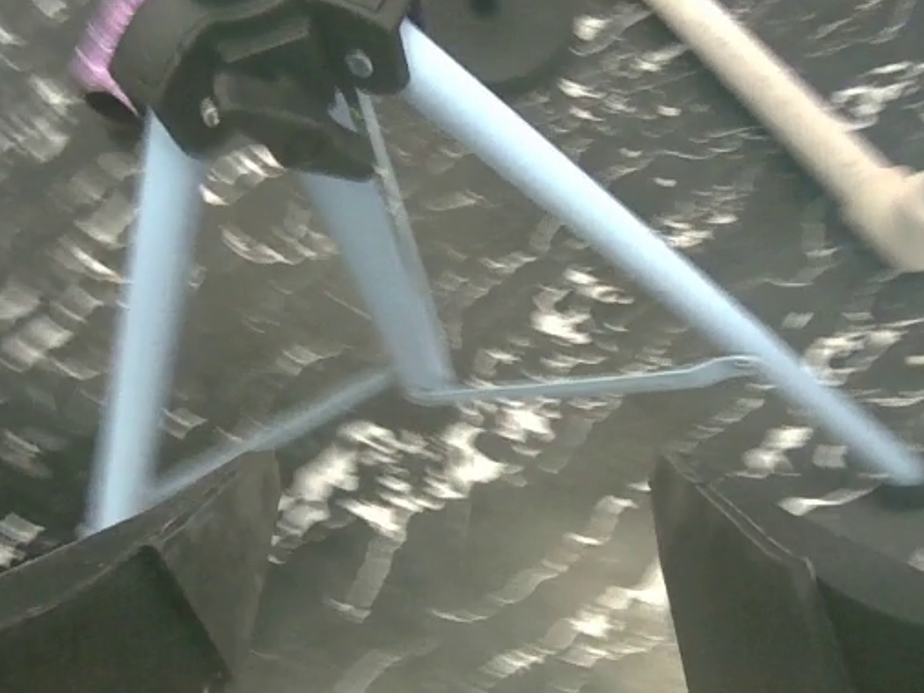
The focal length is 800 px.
> For the stand near x=266, y=37, what's the left/right correction for the gripper in centimetres? No need to be exact.
4 cm left.
> Along the approach direction, how far must the gripper still advance to reach the stand near x=266, y=37 in centimetres? No need to be exact.
6 cm.
